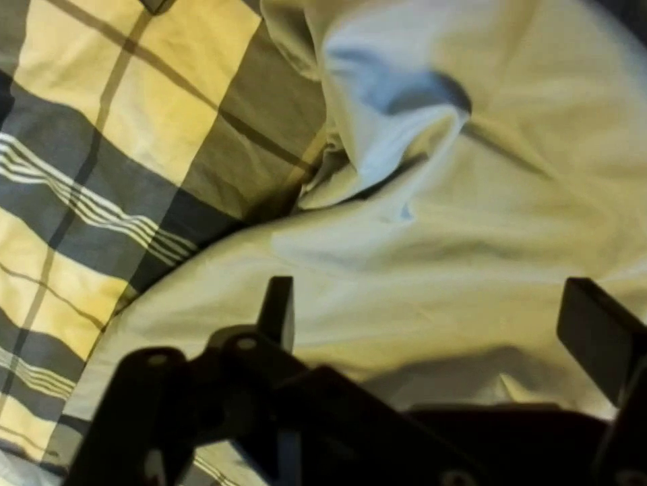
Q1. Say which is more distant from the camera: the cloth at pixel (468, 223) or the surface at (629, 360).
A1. The cloth at pixel (468, 223)

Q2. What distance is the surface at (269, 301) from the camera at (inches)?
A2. About 5.5 in

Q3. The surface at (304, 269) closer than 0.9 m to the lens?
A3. Yes

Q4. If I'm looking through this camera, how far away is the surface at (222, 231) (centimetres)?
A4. About 41.9 cm

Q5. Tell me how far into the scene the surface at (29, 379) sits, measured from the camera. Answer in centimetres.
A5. About 60.7 cm

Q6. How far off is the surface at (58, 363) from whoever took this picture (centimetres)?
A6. About 57.6 cm

